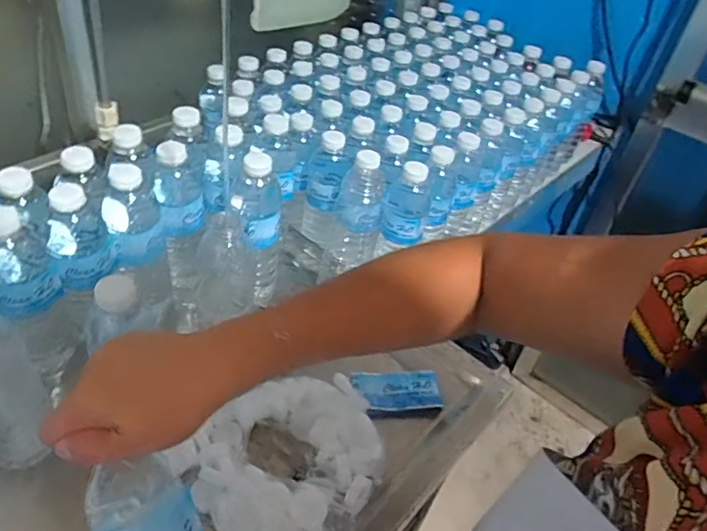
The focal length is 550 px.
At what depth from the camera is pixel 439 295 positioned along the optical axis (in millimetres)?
399

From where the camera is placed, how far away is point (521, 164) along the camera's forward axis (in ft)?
3.03

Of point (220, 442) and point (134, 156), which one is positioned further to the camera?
point (134, 156)

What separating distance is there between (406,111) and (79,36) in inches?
18.24

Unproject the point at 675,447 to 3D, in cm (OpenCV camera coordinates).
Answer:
(14.7, 8.3, 26.6)

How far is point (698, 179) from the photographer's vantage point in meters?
1.84

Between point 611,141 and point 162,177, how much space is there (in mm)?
1076

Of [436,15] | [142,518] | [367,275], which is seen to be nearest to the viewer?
[142,518]

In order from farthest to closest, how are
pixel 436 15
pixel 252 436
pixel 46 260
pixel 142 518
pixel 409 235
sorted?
pixel 436 15 → pixel 409 235 → pixel 252 436 → pixel 46 260 → pixel 142 518

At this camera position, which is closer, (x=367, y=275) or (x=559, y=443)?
(x=367, y=275)

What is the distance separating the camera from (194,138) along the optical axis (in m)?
0.66

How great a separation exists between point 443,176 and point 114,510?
1.899 feet

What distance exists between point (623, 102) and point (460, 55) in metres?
0.46

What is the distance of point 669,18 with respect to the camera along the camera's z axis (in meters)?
1.14

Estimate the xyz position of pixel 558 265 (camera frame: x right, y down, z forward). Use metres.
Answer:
(0.127, 0.000, 0.353)

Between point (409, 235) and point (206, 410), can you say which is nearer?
point (206, 410)

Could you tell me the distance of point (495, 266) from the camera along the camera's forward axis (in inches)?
15.19

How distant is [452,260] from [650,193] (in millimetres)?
1782

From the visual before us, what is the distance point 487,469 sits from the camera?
1.44 m

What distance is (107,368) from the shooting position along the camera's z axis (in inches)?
13.14

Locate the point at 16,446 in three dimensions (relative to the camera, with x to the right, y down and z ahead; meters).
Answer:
(-0.309, 0.165, 0.501)

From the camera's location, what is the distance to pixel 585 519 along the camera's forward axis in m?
0.28

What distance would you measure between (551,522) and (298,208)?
60.9 centimetres
